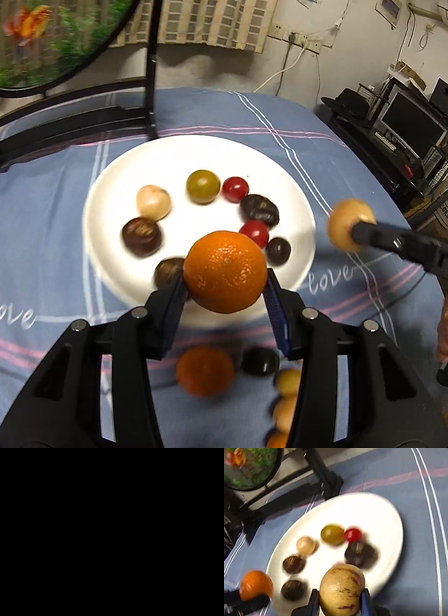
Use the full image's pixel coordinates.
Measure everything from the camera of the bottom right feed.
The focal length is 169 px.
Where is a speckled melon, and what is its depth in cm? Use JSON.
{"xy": [342, 593], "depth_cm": 10.8}
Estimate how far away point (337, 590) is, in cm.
10.9
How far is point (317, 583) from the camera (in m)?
0.267
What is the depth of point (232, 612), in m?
0.134
